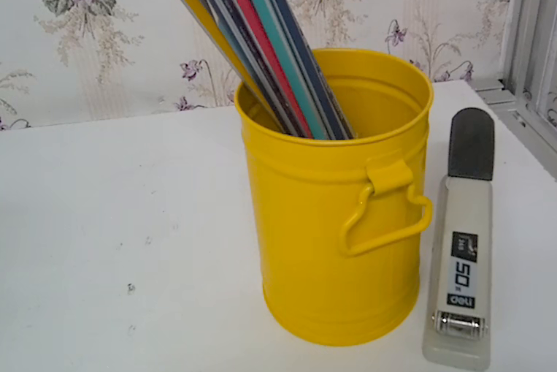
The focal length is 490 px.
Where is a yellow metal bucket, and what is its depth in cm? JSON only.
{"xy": [340, 192], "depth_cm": 21.0}
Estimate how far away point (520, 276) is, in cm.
29.5
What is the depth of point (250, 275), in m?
0.30
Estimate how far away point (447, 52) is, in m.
0.56
